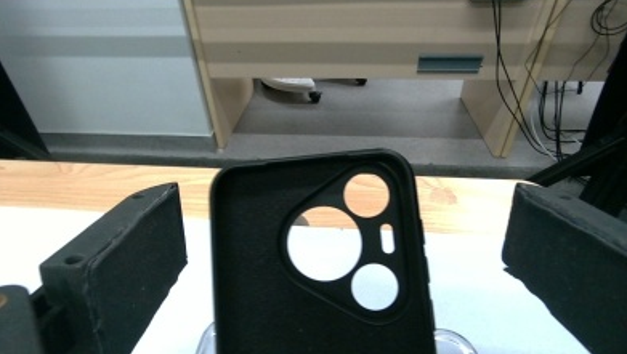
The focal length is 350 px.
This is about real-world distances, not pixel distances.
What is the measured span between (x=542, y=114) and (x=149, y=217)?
162.7 cm

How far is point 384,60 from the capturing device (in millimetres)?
1226

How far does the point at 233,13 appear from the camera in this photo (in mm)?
1178

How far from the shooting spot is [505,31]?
43.63 inches

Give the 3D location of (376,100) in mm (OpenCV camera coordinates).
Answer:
(333, -411, 1859)

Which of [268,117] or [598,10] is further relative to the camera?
[268,117]

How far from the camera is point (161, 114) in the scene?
1.43m

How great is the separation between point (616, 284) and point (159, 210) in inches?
3.69

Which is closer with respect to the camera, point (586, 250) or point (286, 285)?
point (586, 250)

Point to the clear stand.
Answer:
(456, 345)

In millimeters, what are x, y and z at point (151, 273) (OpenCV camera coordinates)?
(-36, 22, 78)

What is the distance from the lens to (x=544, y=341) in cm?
19.5

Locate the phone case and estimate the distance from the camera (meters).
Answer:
(326,271), 0.240 meters

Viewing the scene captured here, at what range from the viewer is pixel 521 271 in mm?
87

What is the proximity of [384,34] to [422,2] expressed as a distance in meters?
0.15

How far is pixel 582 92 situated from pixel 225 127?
5.125 feet

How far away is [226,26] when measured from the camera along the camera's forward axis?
1211mm

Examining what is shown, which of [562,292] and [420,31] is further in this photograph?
[420,31]

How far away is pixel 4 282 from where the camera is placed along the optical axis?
0.24 m
